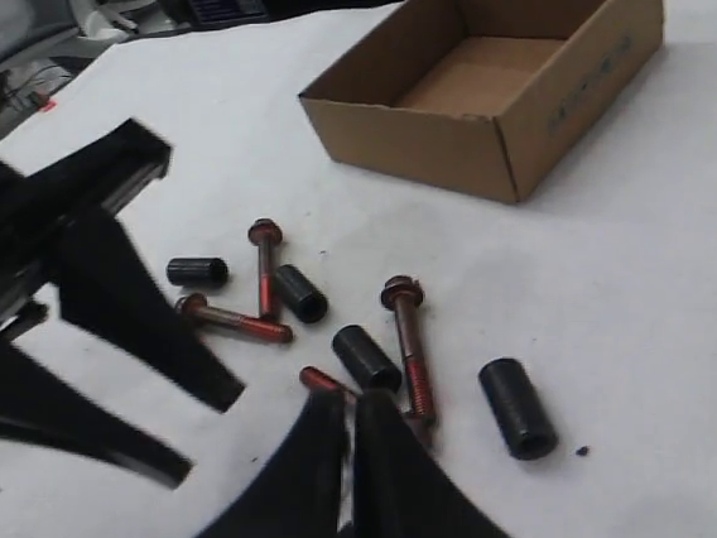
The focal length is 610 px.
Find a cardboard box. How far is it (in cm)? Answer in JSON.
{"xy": [492, 126], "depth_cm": 29.4}
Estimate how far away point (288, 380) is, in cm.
30.7
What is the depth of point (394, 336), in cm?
29.9
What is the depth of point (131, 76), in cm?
76.6
